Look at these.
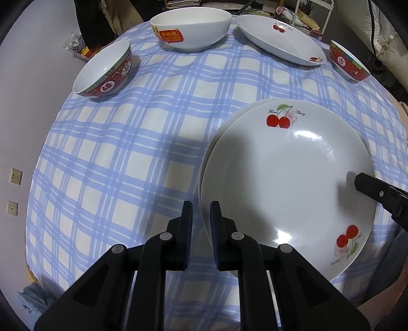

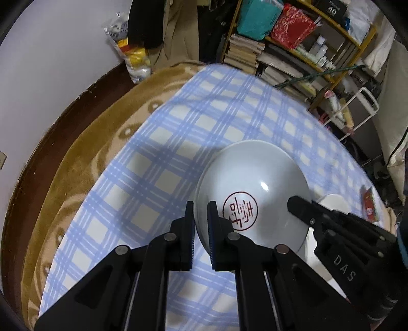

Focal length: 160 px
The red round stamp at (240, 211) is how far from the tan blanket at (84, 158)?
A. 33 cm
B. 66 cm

A

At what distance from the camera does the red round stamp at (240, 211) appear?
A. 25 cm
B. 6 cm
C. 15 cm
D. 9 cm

C

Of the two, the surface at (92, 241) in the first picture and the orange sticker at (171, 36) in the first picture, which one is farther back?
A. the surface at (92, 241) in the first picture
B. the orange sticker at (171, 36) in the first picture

B

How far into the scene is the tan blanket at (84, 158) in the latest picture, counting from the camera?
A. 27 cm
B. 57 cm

A

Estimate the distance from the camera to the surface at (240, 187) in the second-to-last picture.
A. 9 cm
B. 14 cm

B

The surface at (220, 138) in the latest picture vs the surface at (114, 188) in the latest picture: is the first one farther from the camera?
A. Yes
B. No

A

